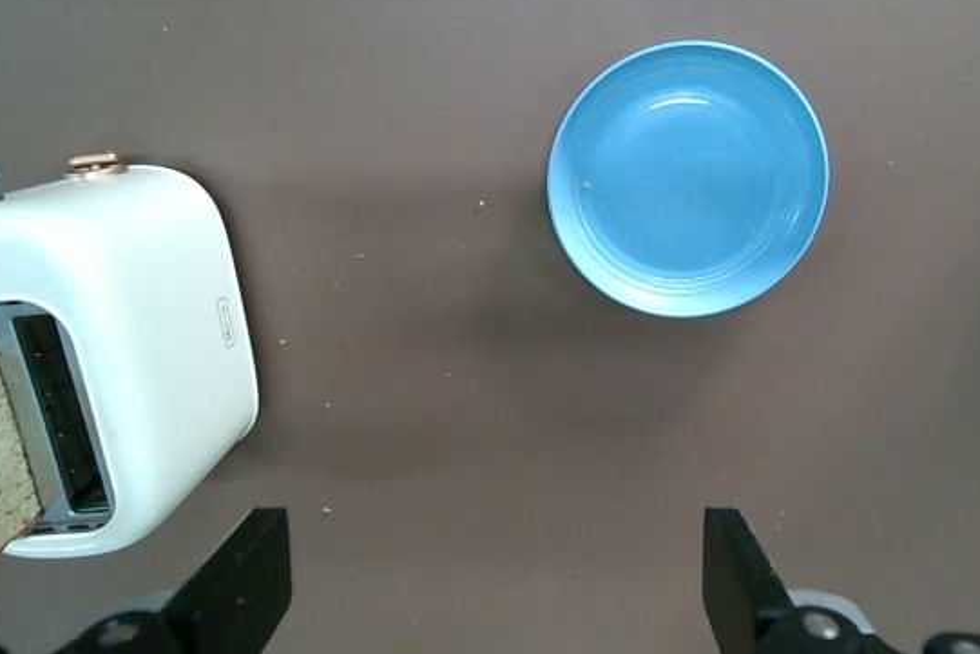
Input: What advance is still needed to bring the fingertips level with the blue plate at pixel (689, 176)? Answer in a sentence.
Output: The axial distance from the jaws to the blue plate is 35.9 centimeters.
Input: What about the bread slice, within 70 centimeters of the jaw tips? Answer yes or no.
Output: Yes
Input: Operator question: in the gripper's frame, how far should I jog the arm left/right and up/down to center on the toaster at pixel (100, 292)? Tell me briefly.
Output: Move 24.0 centimeters left and 2.1 centimeters up.
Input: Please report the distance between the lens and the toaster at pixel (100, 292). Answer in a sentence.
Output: Along the camera's viewing axis, the toaster is 39.2 centimeters out.
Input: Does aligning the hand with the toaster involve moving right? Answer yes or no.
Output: No
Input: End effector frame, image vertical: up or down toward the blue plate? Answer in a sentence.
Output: To point straight at the blue plate, the robot's hand shifts in its camera picture up.
